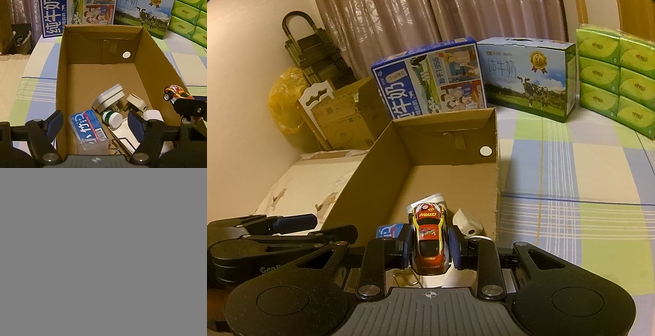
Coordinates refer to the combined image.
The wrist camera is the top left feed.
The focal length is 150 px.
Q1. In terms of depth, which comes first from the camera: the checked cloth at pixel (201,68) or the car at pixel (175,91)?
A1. the car

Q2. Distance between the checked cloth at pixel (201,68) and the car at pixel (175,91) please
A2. approximately 43.3 centimetres

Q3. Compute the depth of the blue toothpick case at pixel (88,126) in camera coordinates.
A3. approximately 28.1 centimetres

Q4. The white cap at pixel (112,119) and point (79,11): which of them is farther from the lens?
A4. point (79,11)

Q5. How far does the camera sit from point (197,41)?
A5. approximately 62.4 centimetres

